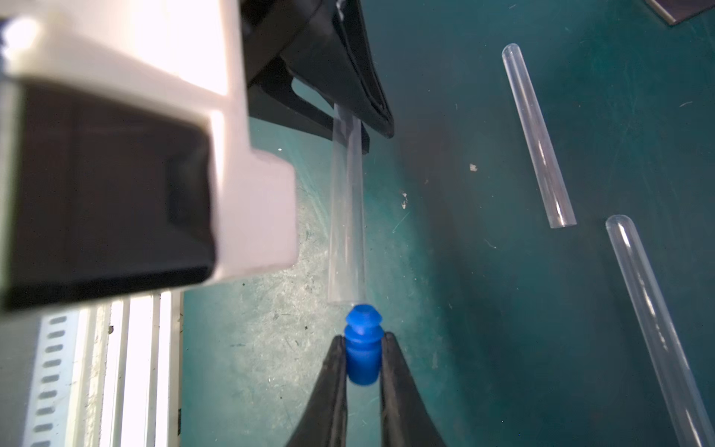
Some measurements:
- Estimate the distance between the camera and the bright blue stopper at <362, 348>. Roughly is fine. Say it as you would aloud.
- Eighty-six millimetres
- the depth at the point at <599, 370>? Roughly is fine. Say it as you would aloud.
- One hundred sixty-two millimetres
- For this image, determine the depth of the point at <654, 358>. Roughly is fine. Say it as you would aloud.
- One hundred sixty millimetres
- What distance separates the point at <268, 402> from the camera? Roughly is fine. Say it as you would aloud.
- One hundred eighty-six millimetres
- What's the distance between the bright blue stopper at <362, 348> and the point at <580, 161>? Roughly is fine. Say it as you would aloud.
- Two hundred nineteen millimetres
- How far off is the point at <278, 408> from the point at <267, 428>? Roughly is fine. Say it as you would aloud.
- Fourteen millimetres
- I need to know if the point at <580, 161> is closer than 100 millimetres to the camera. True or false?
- False
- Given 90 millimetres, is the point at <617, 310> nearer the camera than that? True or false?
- False
